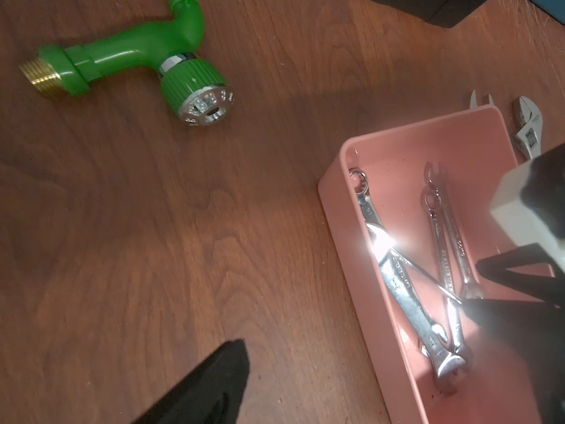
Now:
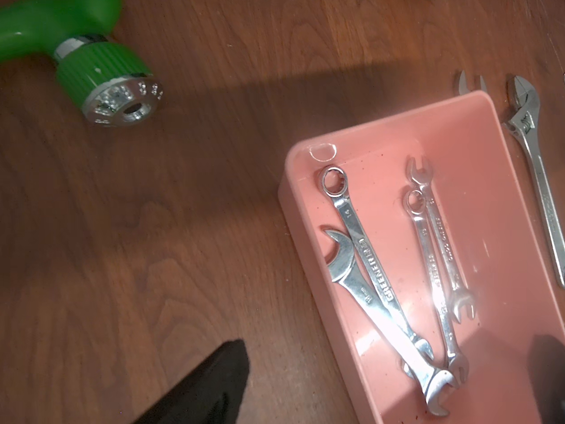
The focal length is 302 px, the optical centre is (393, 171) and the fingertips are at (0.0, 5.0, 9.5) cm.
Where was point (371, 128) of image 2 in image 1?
[398, 133]
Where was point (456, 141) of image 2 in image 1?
[469, 148]
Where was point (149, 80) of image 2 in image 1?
[228, 89]
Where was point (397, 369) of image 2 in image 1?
[416, 349]
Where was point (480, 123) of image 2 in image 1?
[490, 132]
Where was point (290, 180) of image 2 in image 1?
[343, 167]
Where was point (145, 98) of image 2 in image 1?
[223, 103]
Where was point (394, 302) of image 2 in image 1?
[412, 289]
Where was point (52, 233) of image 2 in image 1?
[144, 209]
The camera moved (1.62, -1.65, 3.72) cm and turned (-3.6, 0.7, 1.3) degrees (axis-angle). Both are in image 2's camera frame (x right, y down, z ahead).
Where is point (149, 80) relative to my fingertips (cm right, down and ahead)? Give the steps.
Same point in image 1: (228, 89)
Lens distortion: small
With the camera's turn undone = (228, 89) rotated by (3.6, -0.7, -1.3) degrees = (218, 72)
Parallax in x = 218 - 149 = 69 px
Pixels from centre = 218 - 393 = -175 px
Depth = (focal length * move right - pixels from centre * move ahead) / parallax = (302 * 1.62 - (-175) * 3.72) / 69 = (489.24 - (-651)) / 69 = 1140.24 / 69 = 16.5 cm
Right of the camera: about -13.3 cm
Down from the camera: about -4.7 cm
Offset = (right, down, depth) - fingertips = (-13.3, -4.7, 16.5) - (0.0, 5.0, 9.5) = (-13.3, -9.7, 7.0) cm
Between the fingers? no
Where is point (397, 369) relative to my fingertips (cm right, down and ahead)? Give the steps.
Same point in image 1: (416, 349)
Lens distortion: small
With the camera's turn undone = (416, 349) rotated by (3.6, -0.7, -1.3) degrees = (415, 324)
Parallax in y = 324 - 369 = -45 px
Pixels from centre = 324 - 171 = 153 px
Depth = (focal length * move down - pixels from centre * move ahead) / parallax = (302 * (-1.65) - 153 * 3.72) / (-45) = (-498.3 - 569.16) / (-45) = -1067.46 / (-45) = 23.7 cm
Right of the camera: about 0.4 cm
Down from the camera: about 14.4 cm
Offset = (right, down, depth) - fingertips = (0.4, 14.4, 23.7) - (0.0, 5.0, 9.5) = (0.4, 9.4, 14.2) cm
Between the fingers? no
